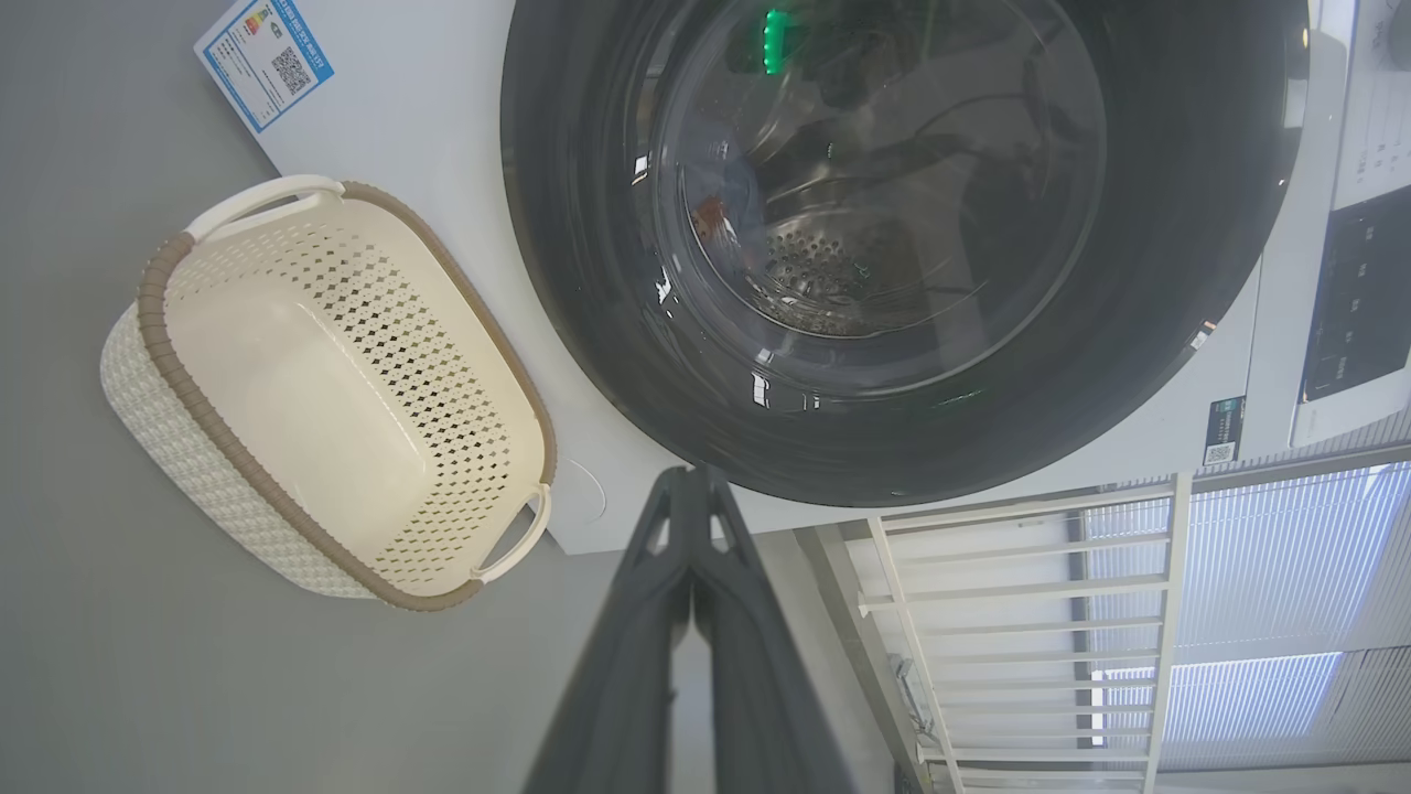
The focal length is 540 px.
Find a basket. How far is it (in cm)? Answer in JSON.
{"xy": [320, 386], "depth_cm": 45.1}
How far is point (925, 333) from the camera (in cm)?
41.4
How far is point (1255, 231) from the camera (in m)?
0.289
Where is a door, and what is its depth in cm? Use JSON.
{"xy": [573, 277], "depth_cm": 39.3}
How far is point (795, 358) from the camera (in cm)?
45.1
